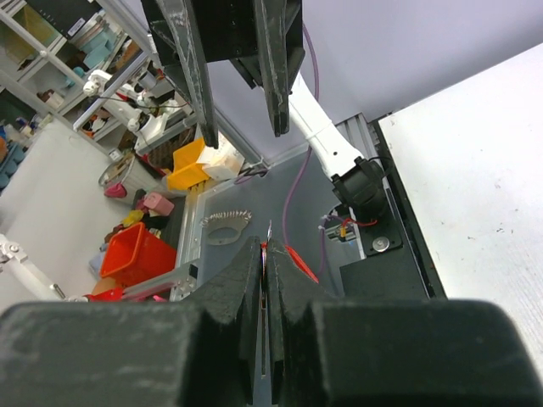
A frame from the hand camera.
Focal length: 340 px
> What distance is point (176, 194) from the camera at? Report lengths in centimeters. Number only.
277.4
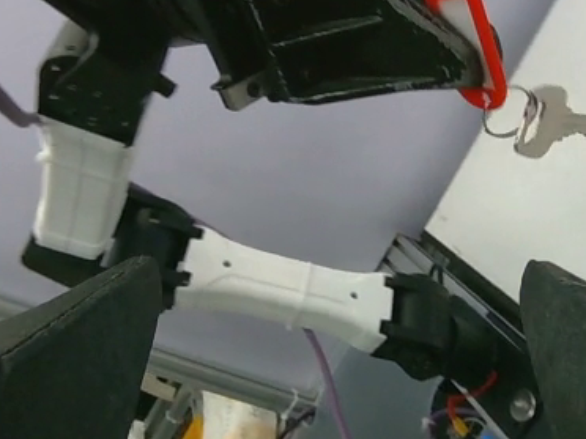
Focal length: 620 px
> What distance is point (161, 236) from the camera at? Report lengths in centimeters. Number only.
55.4
